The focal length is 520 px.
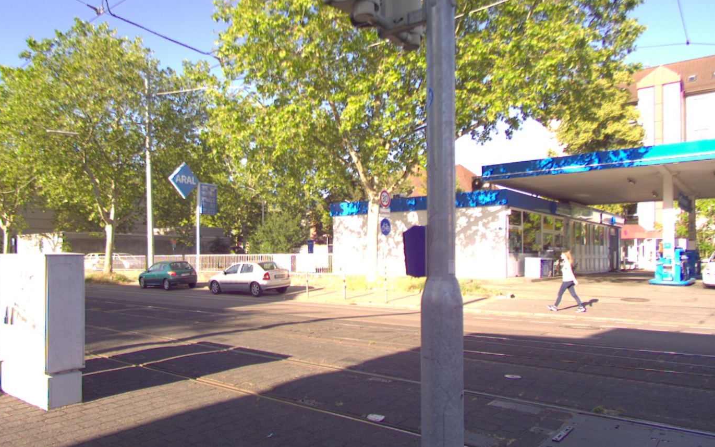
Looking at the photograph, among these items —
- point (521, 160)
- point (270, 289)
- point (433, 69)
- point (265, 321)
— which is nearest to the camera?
point (433, 69)

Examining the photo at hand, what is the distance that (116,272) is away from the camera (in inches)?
1384

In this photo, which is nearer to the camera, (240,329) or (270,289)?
(240,329)

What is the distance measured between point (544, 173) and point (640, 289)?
5653 mm

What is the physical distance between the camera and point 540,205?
89.0 ft

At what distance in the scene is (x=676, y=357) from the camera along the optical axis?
23.9 ft

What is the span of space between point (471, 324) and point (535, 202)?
16.8 meters

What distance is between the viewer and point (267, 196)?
5760cm

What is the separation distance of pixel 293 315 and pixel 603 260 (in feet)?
106

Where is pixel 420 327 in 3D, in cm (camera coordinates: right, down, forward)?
(117, 193, 997)

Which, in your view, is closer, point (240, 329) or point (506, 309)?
point (240, 329)

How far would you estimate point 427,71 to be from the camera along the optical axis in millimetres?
1966

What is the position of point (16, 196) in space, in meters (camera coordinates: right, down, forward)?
(-27.66, -2.19, 39.68)

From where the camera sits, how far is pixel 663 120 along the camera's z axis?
53.2 m

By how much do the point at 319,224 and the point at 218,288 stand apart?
48026 mm

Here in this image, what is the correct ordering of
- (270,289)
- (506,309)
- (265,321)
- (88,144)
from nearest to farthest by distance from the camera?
(265,321), (506,309), (270,289), (88,144)

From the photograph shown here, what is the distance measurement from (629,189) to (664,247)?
1037 inches

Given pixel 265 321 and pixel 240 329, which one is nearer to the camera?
pixel 240 329

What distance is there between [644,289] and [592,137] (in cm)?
3562

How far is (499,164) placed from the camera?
23.5 metres

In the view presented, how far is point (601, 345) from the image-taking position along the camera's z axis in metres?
8.25

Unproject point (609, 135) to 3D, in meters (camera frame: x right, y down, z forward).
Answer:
(24.79, -8.35, 55.08)

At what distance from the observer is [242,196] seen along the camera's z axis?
5889 cm
